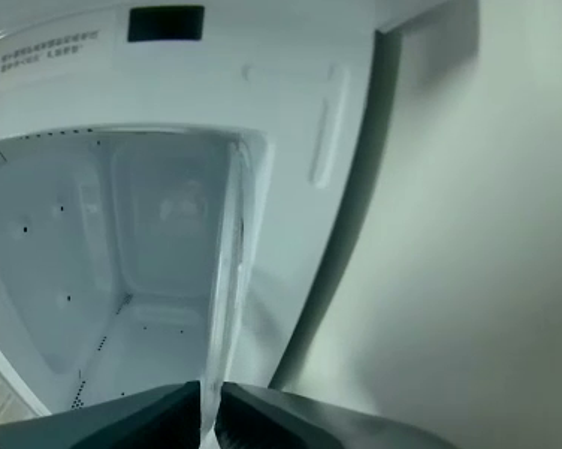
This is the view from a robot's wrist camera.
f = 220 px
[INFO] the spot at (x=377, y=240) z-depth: 9 cm
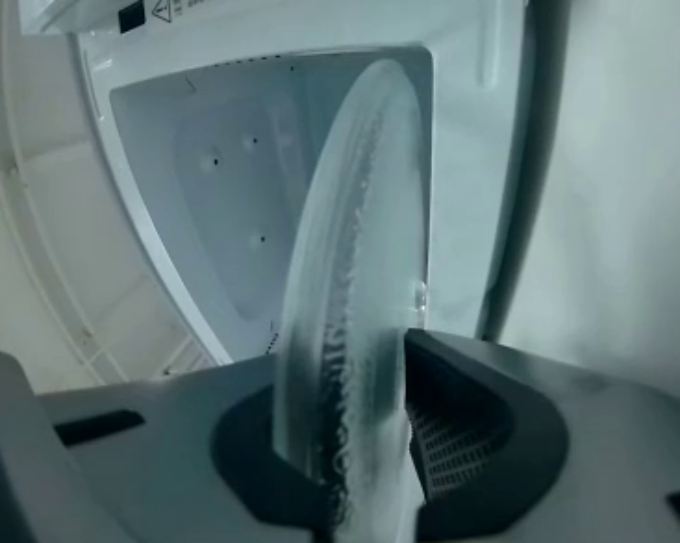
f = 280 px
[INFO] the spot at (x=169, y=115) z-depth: 16 cm
